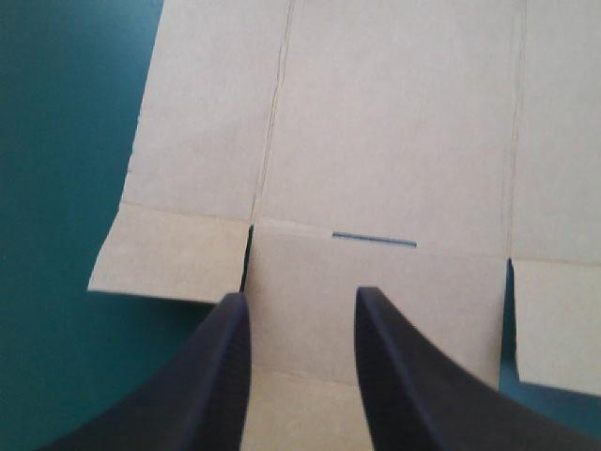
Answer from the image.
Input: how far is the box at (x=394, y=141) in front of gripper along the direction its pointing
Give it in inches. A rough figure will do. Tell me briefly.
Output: About 9 in.
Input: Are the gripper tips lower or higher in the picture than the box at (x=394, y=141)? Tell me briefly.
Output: The gripper tips are lower in the picture.
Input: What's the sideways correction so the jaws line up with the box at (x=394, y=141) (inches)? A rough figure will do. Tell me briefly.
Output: Maybe 3 in to the right.
